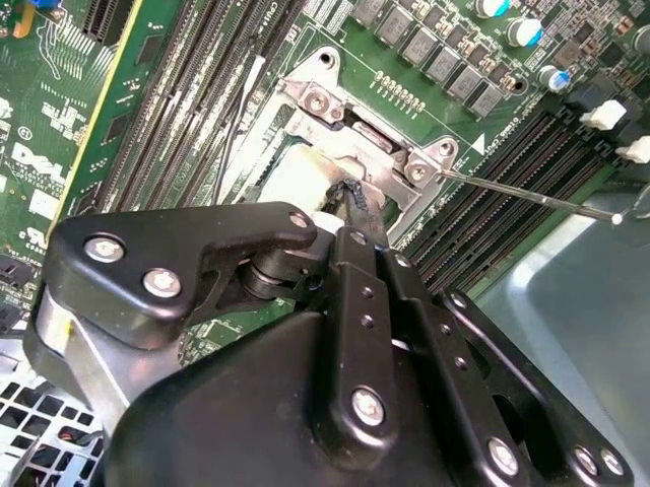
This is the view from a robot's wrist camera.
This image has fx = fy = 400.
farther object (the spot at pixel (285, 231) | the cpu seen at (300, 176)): the cpu seen at (300, 176)
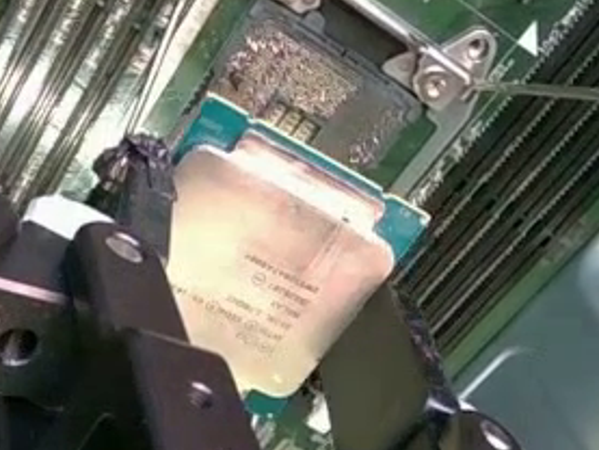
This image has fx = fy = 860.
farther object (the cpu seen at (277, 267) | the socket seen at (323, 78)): the socket
